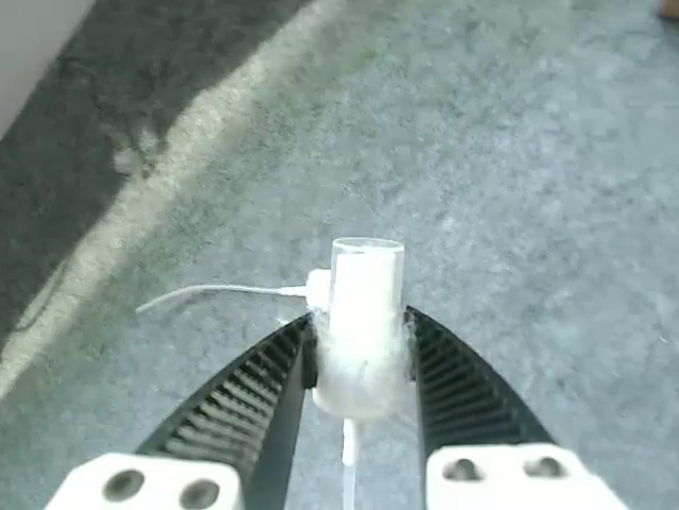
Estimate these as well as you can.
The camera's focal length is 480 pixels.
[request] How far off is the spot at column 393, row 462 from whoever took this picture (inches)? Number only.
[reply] 10.2
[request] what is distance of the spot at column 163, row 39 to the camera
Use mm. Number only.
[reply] 278
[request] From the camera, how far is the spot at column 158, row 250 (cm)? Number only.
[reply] 28.9
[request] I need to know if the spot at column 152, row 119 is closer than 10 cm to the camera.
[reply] No.
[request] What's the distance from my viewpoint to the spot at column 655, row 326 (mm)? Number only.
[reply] 218
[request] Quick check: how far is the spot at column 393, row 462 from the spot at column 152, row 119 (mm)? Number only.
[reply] 238
